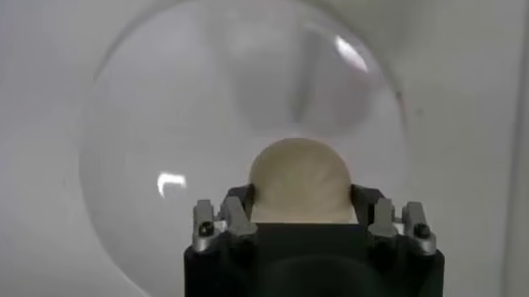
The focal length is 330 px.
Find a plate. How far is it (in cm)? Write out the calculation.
Pixel: (166, 119)
Edge pixels: (83, 187), (376, 63)
Size in pixels = √((376 − 83)² + (187 − 63)²) = 318 px
Actual size ≈ 31.4 cm
Depth = focal length × actual size / size in pixels = 330 × 31.4 / 318 = 32.6 cm
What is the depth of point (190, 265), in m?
0.136
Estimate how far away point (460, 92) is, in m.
0.363
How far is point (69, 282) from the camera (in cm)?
31.8
